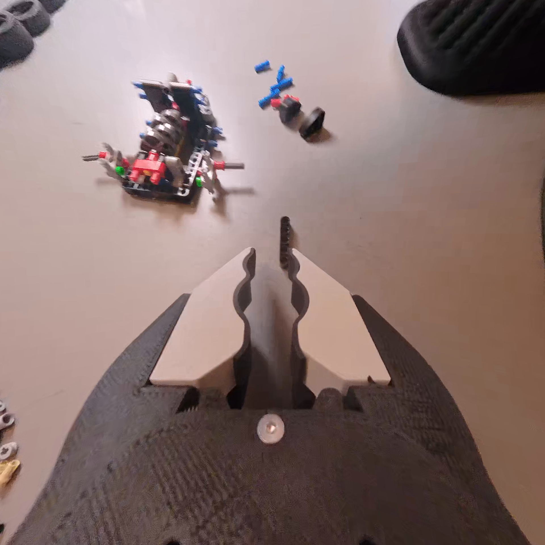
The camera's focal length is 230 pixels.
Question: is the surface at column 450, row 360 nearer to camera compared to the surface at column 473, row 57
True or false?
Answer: True

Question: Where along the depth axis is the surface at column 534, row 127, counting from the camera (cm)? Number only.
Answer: 20.1

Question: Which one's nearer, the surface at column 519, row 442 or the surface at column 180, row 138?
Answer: surface at column 519, row 442

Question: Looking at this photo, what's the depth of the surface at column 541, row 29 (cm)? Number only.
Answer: 20.8

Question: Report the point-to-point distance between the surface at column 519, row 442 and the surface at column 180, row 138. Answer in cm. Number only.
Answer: 30.8

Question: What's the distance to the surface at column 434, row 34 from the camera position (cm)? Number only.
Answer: 21.7

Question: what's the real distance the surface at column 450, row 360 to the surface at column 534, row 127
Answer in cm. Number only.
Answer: 22.4

